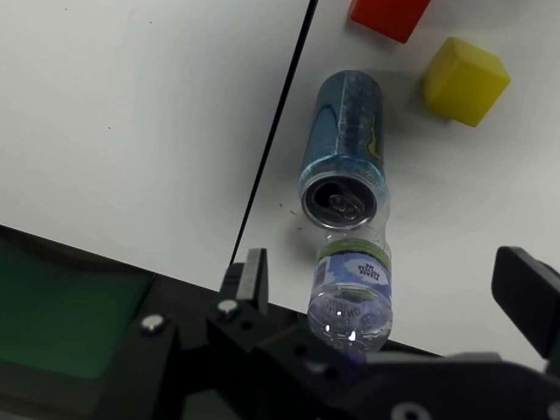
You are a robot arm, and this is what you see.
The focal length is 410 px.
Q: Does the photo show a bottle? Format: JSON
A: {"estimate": true}
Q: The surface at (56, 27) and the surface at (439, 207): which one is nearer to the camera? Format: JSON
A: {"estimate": "surface at (56, 27)"}
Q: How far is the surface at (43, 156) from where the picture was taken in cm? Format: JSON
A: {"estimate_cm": 54.3}
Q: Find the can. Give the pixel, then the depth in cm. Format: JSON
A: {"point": [345, 129], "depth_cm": 30.8}
